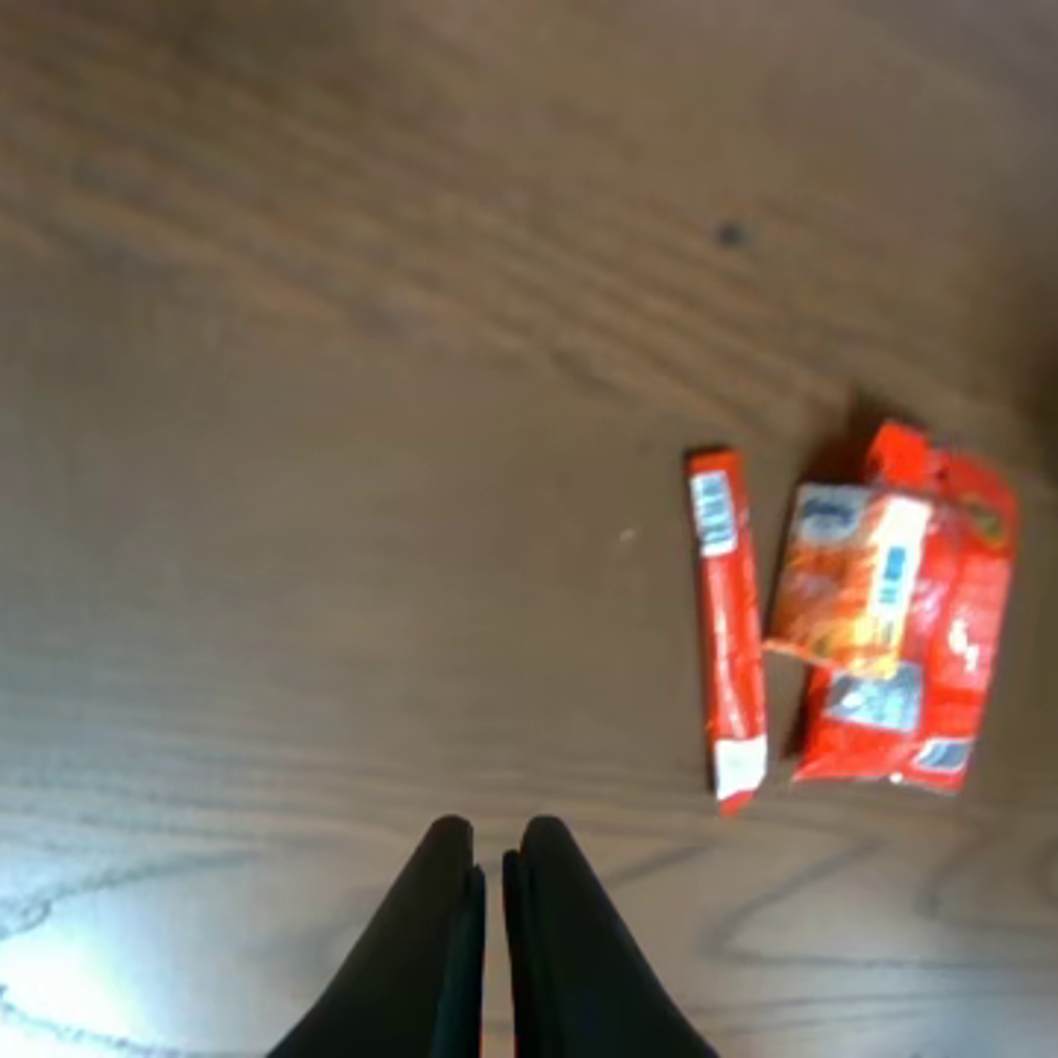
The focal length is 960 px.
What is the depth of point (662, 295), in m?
0.377
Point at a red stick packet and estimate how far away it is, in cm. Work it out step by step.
Location: (718, 489)
Edges: (715, 450), (744, 802)
Apparent size = √((744 − 715)² + (802 − 450)²) = 353 px
Real size ≈ 15.5 cm
Distance = focal length × real size ÷ apparent size = 960 × 15.5 ÷ 353 = 42.2 cm
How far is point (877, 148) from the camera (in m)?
0.422
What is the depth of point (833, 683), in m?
0.422
